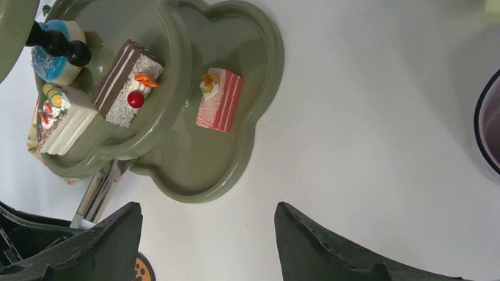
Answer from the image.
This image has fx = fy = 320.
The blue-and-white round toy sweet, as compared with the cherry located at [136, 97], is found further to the left in the image.
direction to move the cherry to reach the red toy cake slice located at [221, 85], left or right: right
